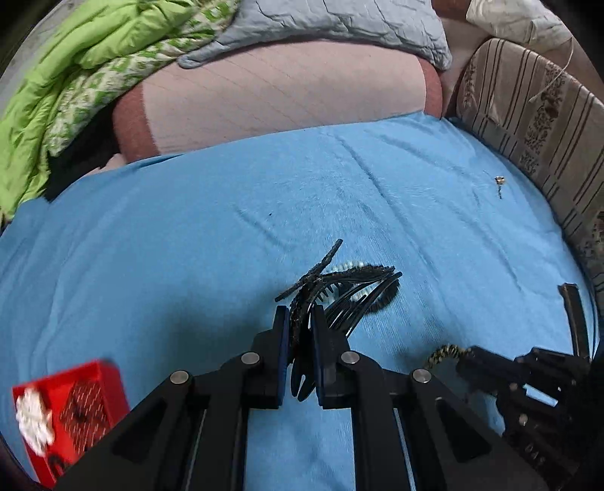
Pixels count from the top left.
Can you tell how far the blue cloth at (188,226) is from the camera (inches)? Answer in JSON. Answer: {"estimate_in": 10.1}
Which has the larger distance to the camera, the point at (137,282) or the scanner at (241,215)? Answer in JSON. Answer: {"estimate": null}
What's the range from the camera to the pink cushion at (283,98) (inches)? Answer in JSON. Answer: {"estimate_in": 14.4}
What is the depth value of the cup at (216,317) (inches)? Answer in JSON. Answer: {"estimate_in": null}
